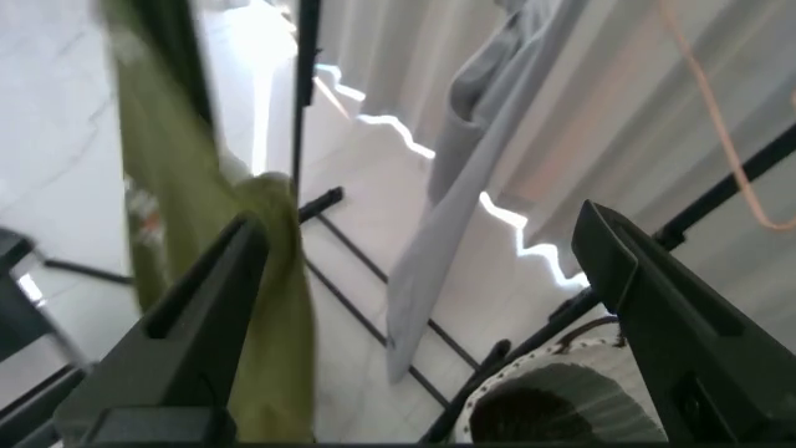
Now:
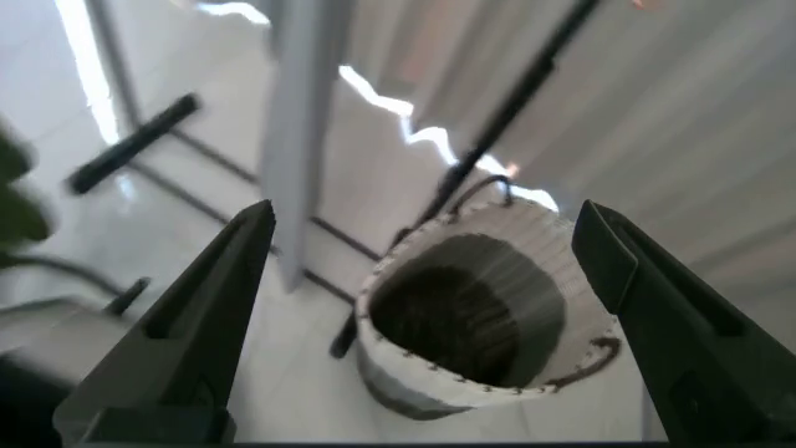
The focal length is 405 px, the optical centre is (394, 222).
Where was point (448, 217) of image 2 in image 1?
[558, 347]
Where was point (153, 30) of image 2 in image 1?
[320, 133]
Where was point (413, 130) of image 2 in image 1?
[527, 244]
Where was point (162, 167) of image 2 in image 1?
[306, 246]
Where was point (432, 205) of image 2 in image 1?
[542, 332]
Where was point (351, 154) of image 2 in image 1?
[464, 259]
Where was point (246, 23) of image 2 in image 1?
[394, 132]
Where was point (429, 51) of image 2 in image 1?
[553, 177]
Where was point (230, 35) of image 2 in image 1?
[378, 142]
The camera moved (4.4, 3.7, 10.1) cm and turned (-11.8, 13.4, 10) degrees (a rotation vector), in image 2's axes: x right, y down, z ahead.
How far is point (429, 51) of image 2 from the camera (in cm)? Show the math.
Same point in image 1: (553, 177)
Lens distortion: small
With the camera's turn undone = (553, 177) rotated by (11.8, -13.4, -10) degrees = (439, 76)
Disparity in y = 76 - 51 = 25 px
Pixels from centre = 76 - 222 = -146 px
Depth = (focal length × move down - pixels from centre × move ahead) / disparity = (405 × 3.7 - (-146) × 10.1) / 25 = (1498.5 - (-1474.6)) / 25 = 2973.1 / 25 = 118.9 cm
